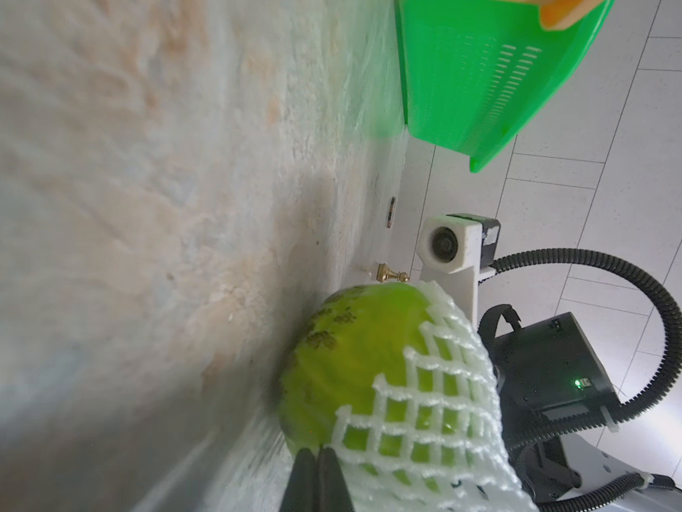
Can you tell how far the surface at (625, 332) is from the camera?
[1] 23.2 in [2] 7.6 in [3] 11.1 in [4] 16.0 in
[1] 23.2 in
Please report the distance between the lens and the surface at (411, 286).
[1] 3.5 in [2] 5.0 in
[2] 5.0 in
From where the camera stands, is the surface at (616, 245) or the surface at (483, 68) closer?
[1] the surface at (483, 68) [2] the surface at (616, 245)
[1] the surface at (483, 68)
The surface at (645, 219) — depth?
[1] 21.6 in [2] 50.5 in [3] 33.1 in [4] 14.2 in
[1] 21.6 in
